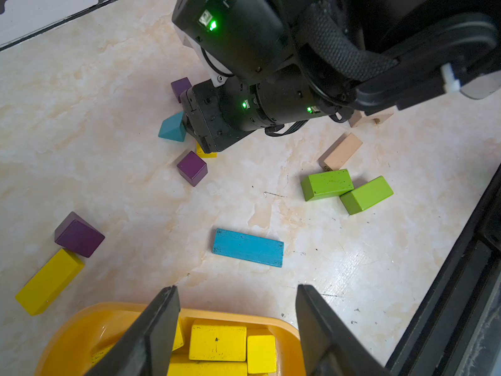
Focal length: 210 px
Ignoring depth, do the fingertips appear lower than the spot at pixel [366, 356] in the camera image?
No.
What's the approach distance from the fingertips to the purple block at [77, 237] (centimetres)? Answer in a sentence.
The gripper's remaining advance to be level with the purple block at [77, 237] is 13.2cm.
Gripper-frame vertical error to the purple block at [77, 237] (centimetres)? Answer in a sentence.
The up/down move of the end effector in its own frame that lines it up with the purple block at [77, 237] is 8.1cm down.
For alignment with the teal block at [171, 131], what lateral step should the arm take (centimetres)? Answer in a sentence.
To line the gripper up with the teal block at [171, 131], it needs to move 9.5cm left.
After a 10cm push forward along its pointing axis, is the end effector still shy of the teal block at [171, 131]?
Yes.
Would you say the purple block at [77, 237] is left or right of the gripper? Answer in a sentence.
To center on the purple block at [77, 237], the arm must translate left.
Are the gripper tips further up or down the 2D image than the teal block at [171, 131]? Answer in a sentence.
The gripper tips are further down in the 2D image.
